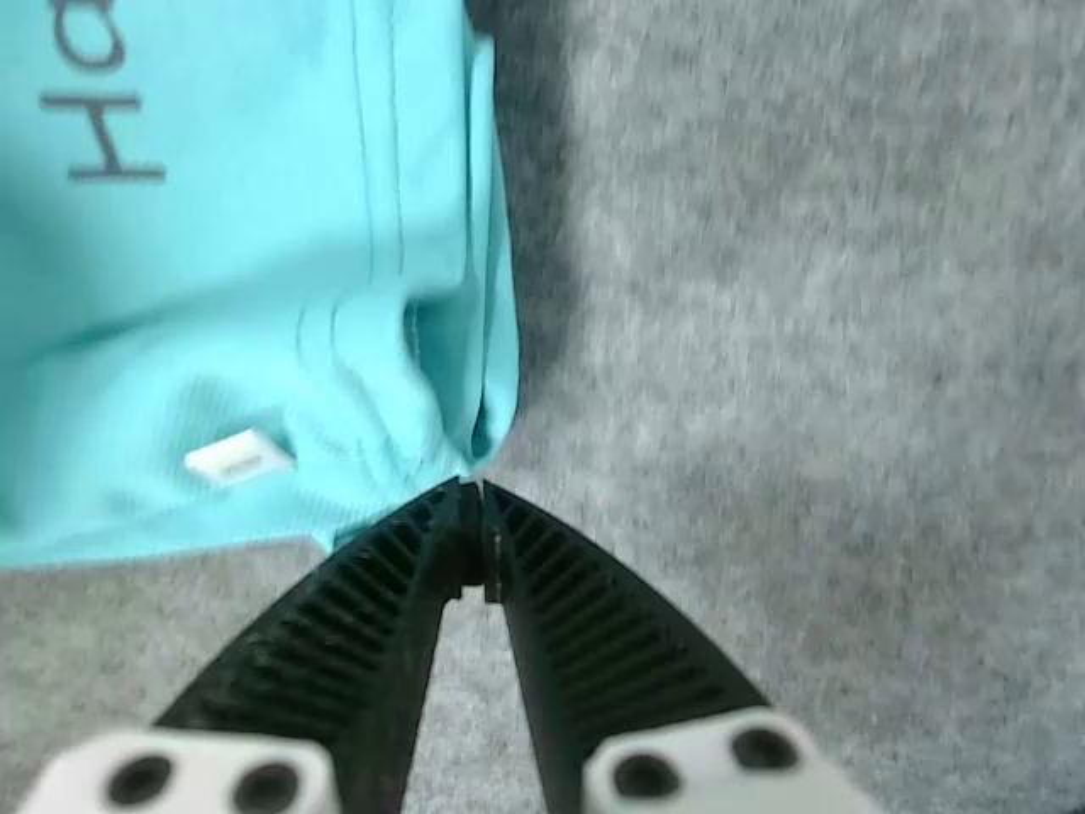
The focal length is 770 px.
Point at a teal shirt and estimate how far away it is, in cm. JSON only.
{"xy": [255, 253], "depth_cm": 16.1}
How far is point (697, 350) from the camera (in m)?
0.18
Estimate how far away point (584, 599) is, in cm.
10.4
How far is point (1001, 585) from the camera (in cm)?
20.1
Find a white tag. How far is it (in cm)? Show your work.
Location: (236, 457)
Opposite edges: (193, 473), (276, 445)
Size in pixels = √((276 - 193)² + (473 - 445)²) = 88 px
True size ≈ 2.0 cm
Distance = focal length × true size / size in pixels = 770 × 2.0 / 88 = 17.5 cm
